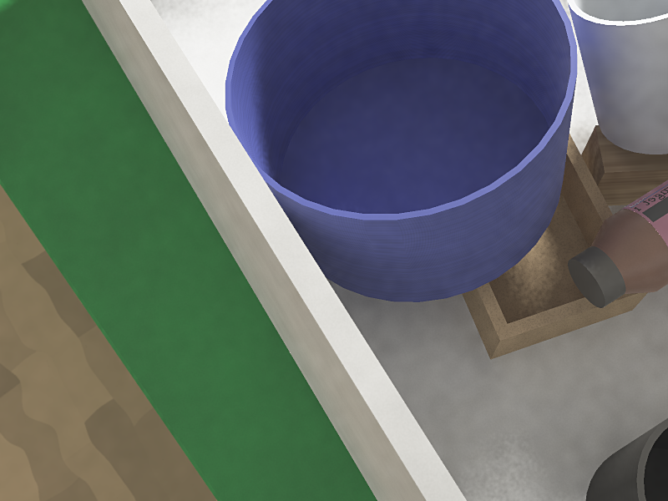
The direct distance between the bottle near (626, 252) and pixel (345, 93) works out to 19.5 centimetres.
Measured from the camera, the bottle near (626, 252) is 43.1 centimetres away.
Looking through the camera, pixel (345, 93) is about 52.5 centimetres away.
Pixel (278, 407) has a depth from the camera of 48.3 centimetres.
